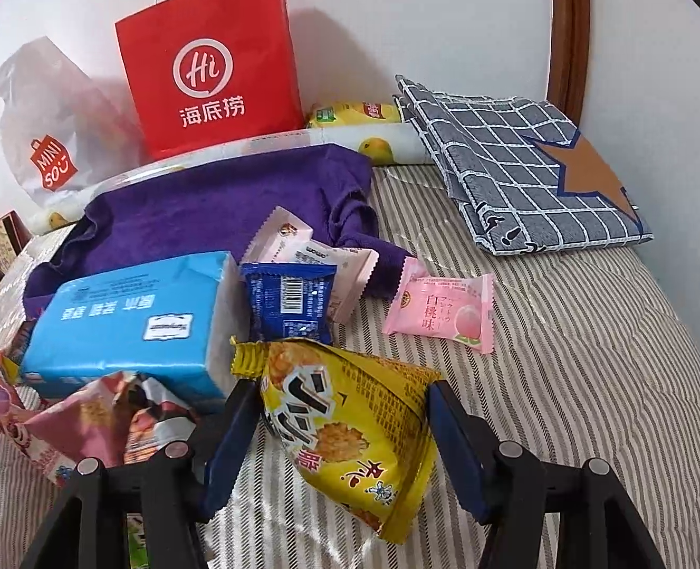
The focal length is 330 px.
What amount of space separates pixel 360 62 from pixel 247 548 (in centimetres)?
59.0

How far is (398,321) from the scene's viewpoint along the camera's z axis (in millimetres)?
204

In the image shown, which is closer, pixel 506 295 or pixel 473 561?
pixel 473 561

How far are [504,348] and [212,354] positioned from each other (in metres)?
0.175

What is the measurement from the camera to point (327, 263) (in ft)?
0.619

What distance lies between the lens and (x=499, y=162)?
0.318 metres

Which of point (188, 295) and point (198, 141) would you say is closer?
point (188, 295)

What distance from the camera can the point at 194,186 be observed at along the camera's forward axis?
13.91 inches

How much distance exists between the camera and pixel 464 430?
0.247ft

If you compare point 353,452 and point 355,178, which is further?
point 355,178

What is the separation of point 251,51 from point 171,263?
30.5cm

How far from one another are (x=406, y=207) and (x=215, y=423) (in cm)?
28.7

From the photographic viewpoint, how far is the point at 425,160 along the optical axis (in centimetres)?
38.4

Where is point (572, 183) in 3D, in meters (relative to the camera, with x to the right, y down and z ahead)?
(0.262, -0.122, 0.305)

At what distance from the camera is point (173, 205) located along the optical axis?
343 mm

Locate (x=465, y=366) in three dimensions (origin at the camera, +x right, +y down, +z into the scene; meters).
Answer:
(0.071, 0.050, 0.186)

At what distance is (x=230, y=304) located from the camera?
0.175m
